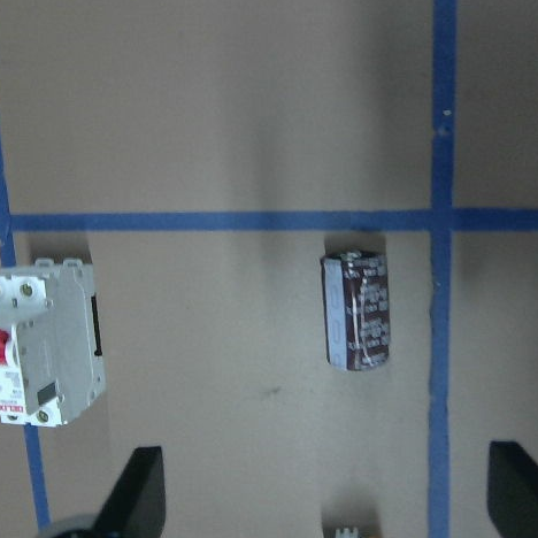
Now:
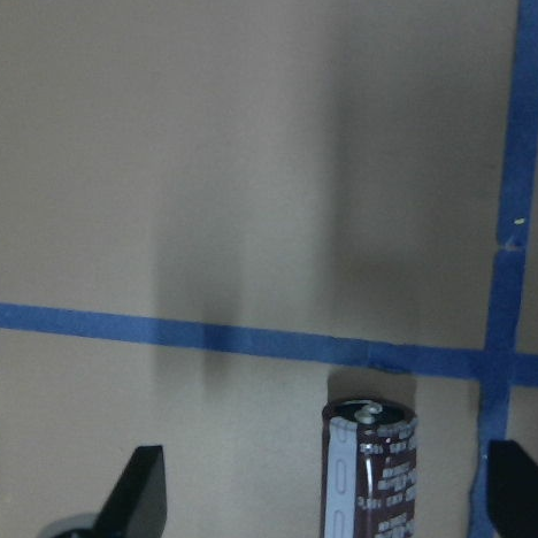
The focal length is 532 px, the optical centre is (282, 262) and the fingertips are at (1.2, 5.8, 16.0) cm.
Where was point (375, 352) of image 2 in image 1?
[355, 219]
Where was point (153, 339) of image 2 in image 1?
[200, 227]
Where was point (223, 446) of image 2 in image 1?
[256, 296]
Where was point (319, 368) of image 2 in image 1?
[317, 234]
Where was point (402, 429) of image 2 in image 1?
[372, 261]
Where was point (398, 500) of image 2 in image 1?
[374, 309]
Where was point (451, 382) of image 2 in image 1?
[409, 234]
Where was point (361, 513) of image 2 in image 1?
[349, 318]
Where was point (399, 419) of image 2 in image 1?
[370, 256]
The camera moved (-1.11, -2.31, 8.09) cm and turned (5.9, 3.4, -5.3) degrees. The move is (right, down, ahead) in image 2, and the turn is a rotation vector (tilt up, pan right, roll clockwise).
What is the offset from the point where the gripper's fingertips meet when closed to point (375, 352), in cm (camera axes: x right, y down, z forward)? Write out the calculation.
Match in image 1: (355, 219)
Lens distortion: small
With the camera's turn undone = (355, 219) rotated by (-5.9, -3.4, 5.3) degrees = (324, 279)
Parallax in y = 279 − 352 = -73 px
Pixels from centre = 279 − 262 = 17 px
Depth = (focal length × move down − pixels from centre × move ahead) ÷ parallax = (532 × (-2.31) − 17 × 8.09) ÷ (-73) = (-1228.92 − 137.53) ÷ (-73) = -1366.45 ÷ (-73) = 18.7 cm
Right of the camera = (x − centre x) × depth ÷ focal length = (375 − 282) × 18.7 ÷ 532 = 3.3 cm
Down from the camera = (y − centre y) × depth ÷ focal length = (352 − 262) × 18.7 ÷ 532 = 3.2 cm
From the fingertips = (right, down, depth) − fingertips = (3.3, 3.2, 18.7) − (1.2, 5.8, 16.0) = (2.1, -2.6, 2.7) cm
Between the fingers? no
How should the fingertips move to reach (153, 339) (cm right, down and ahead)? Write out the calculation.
Match in image 1: (200, 227)
Lens distortion: small
With the camera's turn undone = (200, 227) rotated by (-5.9, -3.4, 5.3) degrees = (169, 273)
Parallax in y = 273 − 339 = -66 px
Pixels from centre = 273 − 262 = 11 px
Depth = (focal length × move down − pixels from centre × move ahead) ÷ parallax = (532 × (-2.31) − 11 × 8.09) ÷ (-66) = (-1228.92 − 88.99) ÷ (-66) = -1317.91 ÷ (-66) = 20.0 cm
Right of the camera = (x − centre x) × depth ÷ focal length = (153 − 282) × 20.0 ÷ 532 = -4.8 cm
Down from the camera = (y − centre y) × depth ÷ focal length = (339 − 262) × 20.0 ÷ 532 = 2.9 cm
From the fingertips = (right, down, depth) − fingertips = (-4.8, 2.9, 20.0) − (1.2, 5.8, 16.0) = (-6.0, -2.9, 4.0) cm
Between the fingers? no
